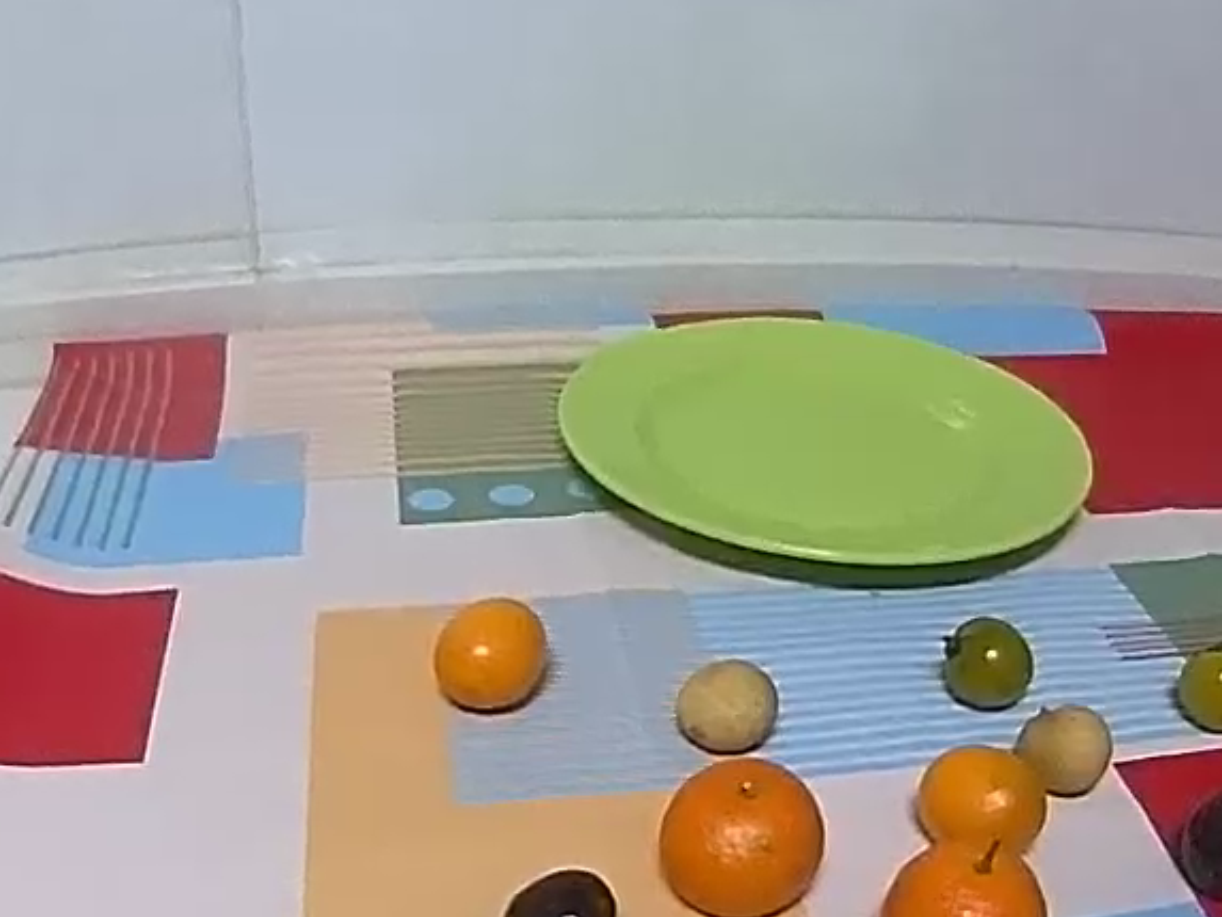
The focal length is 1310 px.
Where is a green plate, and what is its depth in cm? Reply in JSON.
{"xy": [792, 438], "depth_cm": 53.5}
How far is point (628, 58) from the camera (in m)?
0.574
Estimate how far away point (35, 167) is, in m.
0.579
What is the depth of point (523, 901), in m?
0.304
